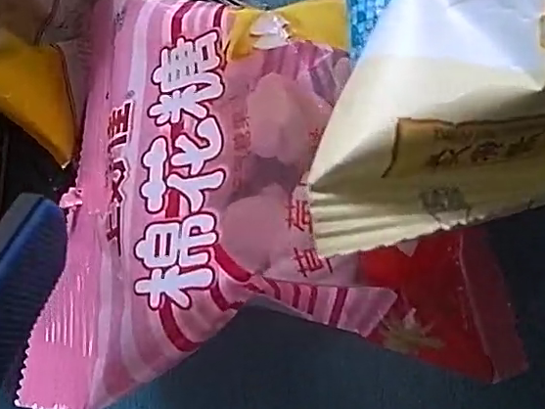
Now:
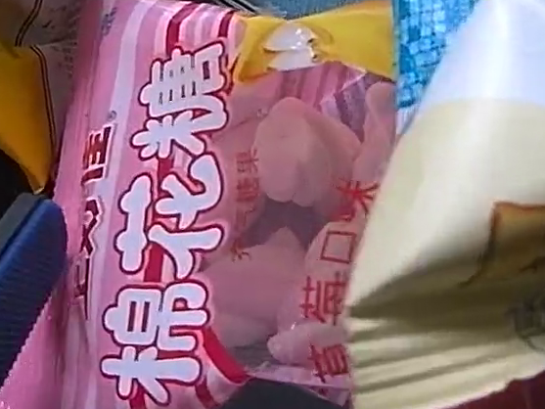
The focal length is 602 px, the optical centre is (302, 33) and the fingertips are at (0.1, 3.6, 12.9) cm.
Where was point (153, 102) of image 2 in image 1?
[163, 80]
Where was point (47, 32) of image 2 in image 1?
[62, 31]
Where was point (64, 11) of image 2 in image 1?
[75, 12]
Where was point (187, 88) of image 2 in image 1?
[190, 68]
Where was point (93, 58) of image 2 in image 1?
[109, 49]
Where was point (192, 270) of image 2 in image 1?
[203, 205]
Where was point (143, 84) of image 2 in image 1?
[154, 67]
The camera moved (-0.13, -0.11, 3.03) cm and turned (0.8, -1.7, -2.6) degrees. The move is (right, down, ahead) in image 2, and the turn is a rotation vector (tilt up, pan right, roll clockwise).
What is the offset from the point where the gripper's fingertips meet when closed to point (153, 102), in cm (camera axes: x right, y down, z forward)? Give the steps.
In image 1: (163, 80)
Lens distortion: small
Corrected for the turn = (163, 80) rotated by (-0.8, 1.7, 2.6) degrees = (179, 82)
Shift in x = 179 − 153 = 26 px
Pixels from centre = 179 − 302 = -123 px
Depth = (focal length × move right − pixels from centre × move ahead) ÷ shift = (602 × (-0.13) − (-123) × 3.03) ÷ 26 = (-78.26 − (-372.69)) ÷ 26 = 294.43 ÷ 26 = 11.3 cm
Right of the camera = (x − centre x) × depth ÷ focal length = (153 − 302) × 11.3 ÷ 602 = -2.8 cm
Down from the camera = (y − centre y) × depth ÷ focal length = (102 − 33) × 11.3 ÷ 602 = 1.3 cm
Offset = (right, down, depth) − fingertips = (-2.8, 1.3, 11.3) − (0.1, 3.6, 12.9) = (-2.9, -2.3, -1.6) cm
Would closing now pinch that exact spot? no
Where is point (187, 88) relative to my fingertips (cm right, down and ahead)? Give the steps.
In image 1: (190, 68)
Lens distortion: small
Corrected for the turn = (190, 68) rotated by (-0.8, 1.7, 2.6) degrees = (207, 72)
Shift in x = 207 − 187 = 20 px
Pixels from centre = 207 − 302 = -95 px
Depth = (focal length × move right − pixels from centre × move ahead) ÷ shift = (602 × (-0.13) − (-95) × 3.03) ÷ 20 = (-78.26 − (-287.85)) ÷ 20 = 209.59 ÷ 20 = 10.5 cm
Right of the camera = (x − centre x) × depth ÷ focal length = (187 − 302) × 10.5 ÷ 602 = -2.0 cm
Down from the camera = (y − centre y) × depth ÷ focal length = (88 − 33) × 10.5 ÷ 602 = 1.0 cm
Offset = (right, down, depth) − fingertips = (-2.0, 1.0, 10.5) − (0.1, 3.6, 12.9) = (-2.1, -2.6, -2.4) cm
Would closing now pinch that exact spot? no
